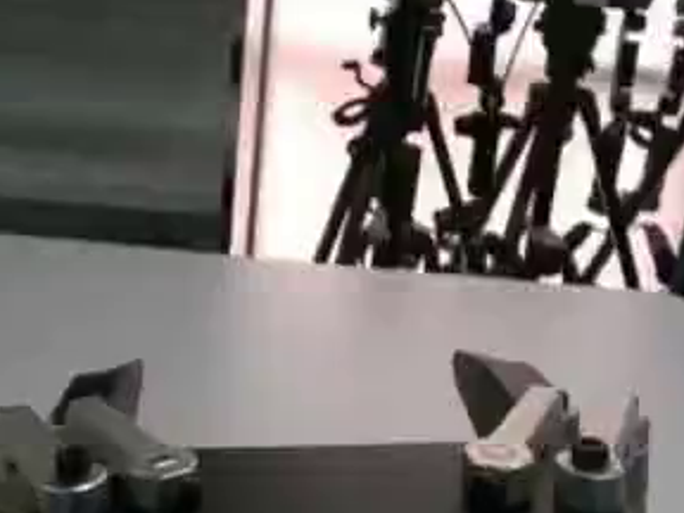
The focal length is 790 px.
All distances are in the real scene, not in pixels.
A straight line from pixel (383, 124) to pixel (478, 5) would be fifty-two centimetres long.
As the crow flies, pixel (628, 352) to pixel (105, 112) is one hundred eleven centimetres.
The depth of pixel (473, 13) minus the depth of pixel (628, 352) comes out to ninety-six centimetres.
In this image, the depth of pixel (105, 112) is roughly one hundred forty-three centimetres.
Measured point to point, pixel (295, 366) and pixel (473, 13) are one hundred twenty-two centimetres apart.
Of pixel (184, 39) and pixel (295, 366), the one farther from the camera is pixel (184, 39).
The camera is separated from pixel (478, 5) by one hundred fifty-six centimetres.
